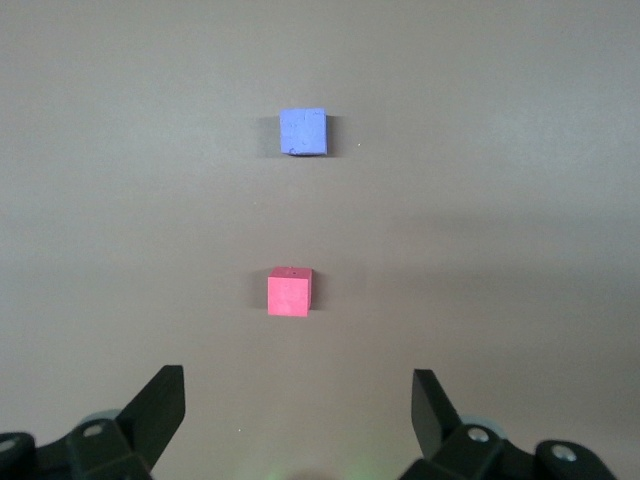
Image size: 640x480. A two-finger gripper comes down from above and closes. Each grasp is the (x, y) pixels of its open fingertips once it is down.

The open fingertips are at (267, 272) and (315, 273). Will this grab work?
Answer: Yes

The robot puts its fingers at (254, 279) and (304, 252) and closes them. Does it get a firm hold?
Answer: No

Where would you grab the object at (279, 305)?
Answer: [[266, 289], [316, 291]]

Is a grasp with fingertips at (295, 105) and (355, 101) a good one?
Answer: No

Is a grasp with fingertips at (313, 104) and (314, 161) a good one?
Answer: Yes

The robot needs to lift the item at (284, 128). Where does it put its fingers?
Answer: [[276, 133], [334, 133]]

